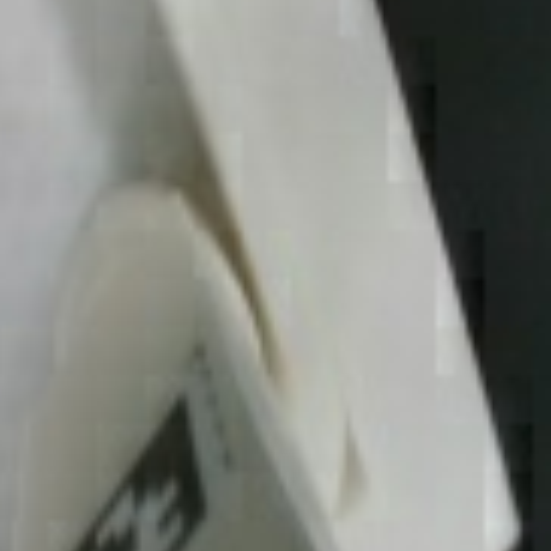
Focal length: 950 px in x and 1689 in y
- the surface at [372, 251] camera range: 6.2 in
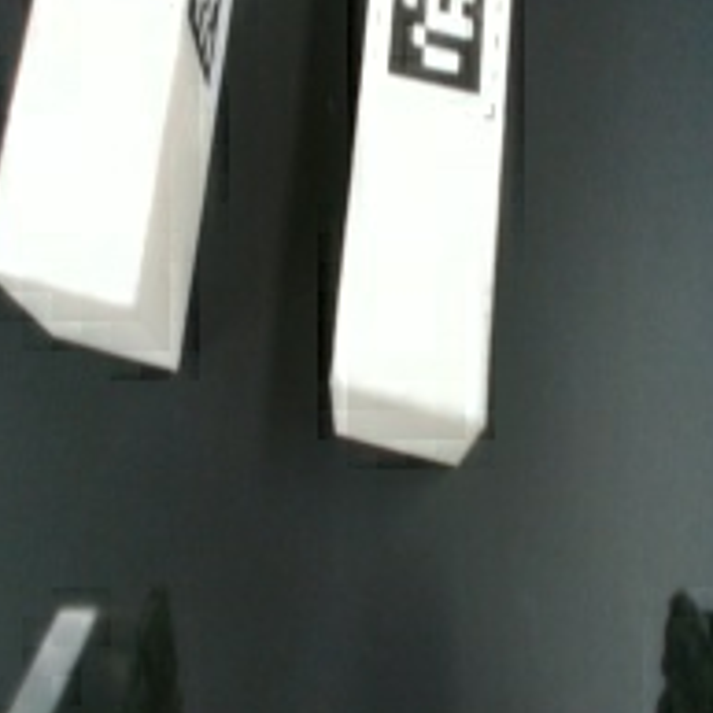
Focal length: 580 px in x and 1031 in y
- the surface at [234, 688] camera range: 5.3 in
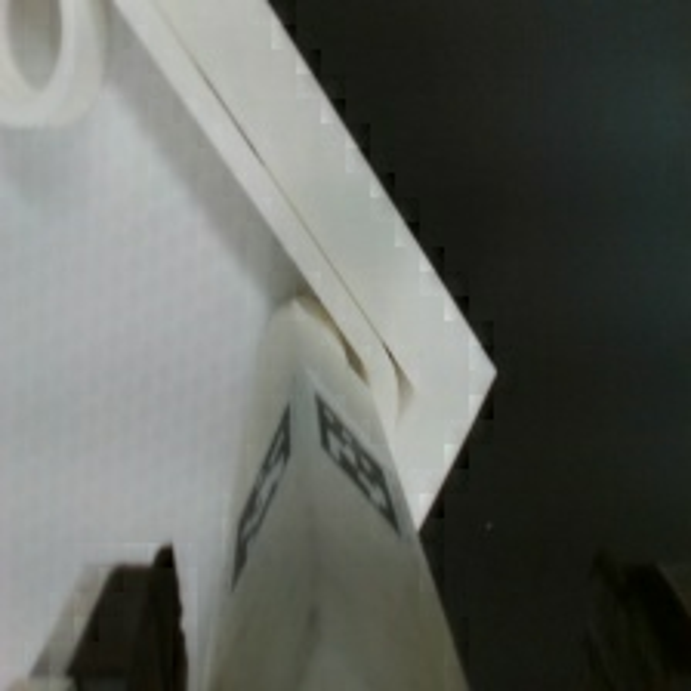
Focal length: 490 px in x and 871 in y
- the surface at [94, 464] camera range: 6.8 in
